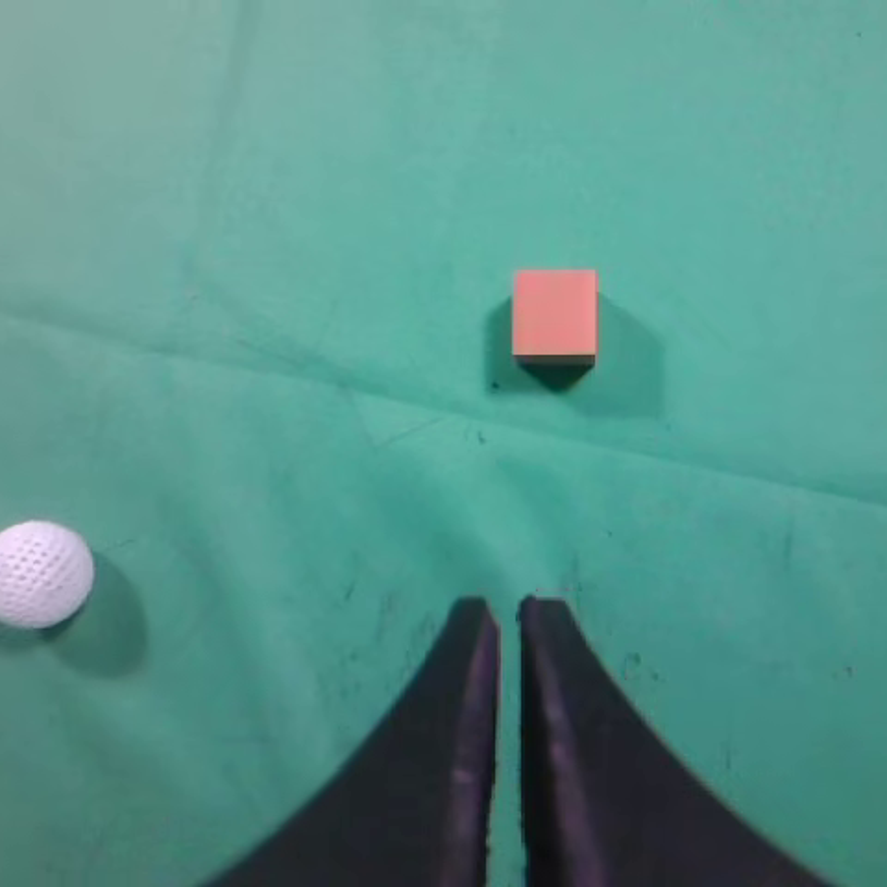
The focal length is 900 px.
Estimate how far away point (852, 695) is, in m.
0.346
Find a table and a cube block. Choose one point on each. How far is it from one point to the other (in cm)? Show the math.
Table: at (838, 612), depth ≈ 35.0 cm
Cube block: at (553, 318), depth ≈ 34.0 cm
Offset across the image ≈ 15.7 cm
Depth offset = 35.0 - 34.0 = 1.0 cm
Total distance = √(offset across the image² + depth offset²) = √(15.7² + 1.0²) = 15.7 cm
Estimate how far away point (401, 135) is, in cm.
39.0
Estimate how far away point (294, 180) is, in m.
0.392
